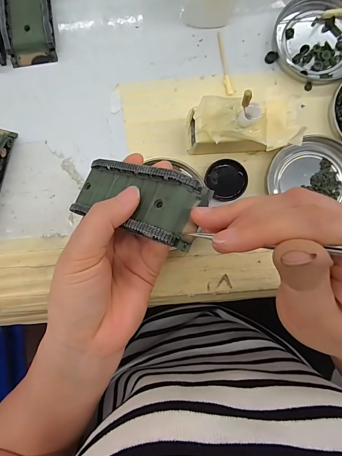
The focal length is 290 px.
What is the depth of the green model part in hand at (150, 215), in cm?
19.8
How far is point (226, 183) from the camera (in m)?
0.253
